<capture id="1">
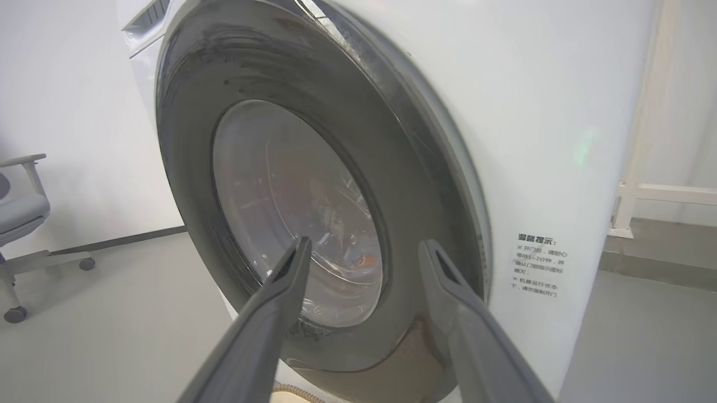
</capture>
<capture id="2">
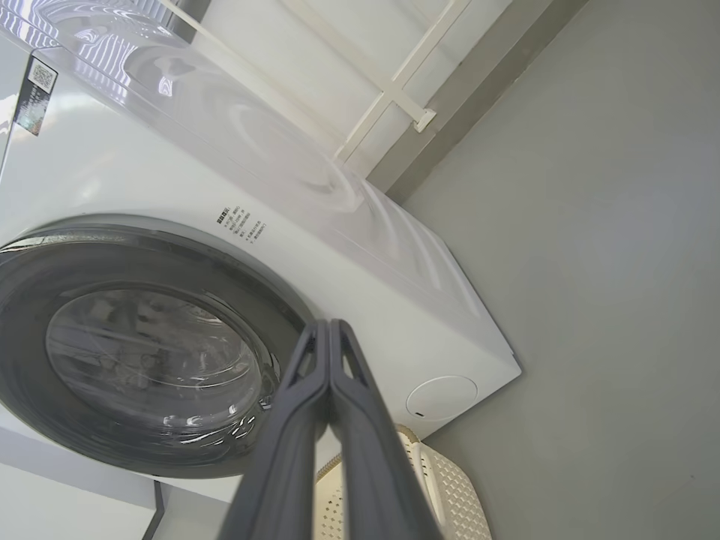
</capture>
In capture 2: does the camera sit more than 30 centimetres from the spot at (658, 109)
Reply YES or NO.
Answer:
YES
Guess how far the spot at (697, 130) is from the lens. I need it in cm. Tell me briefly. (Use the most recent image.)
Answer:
About 52.4 centimetres.
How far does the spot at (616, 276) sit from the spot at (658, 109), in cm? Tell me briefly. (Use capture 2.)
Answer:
Straight line: 28.5 centimetres.
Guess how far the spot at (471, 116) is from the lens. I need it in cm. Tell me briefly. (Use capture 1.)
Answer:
Roughly 17.4 centimetres.
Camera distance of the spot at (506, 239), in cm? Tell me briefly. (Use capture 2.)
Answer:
The camera is 72.1 centimetres from the spot at (506, 239).
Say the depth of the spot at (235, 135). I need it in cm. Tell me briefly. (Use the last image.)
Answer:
39.3 centimetres from the camera.
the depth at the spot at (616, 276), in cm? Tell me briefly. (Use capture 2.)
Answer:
It's 52.0 centimetres away.
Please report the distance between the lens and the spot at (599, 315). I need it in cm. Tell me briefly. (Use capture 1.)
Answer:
Estimated at 68.3 centimetres.
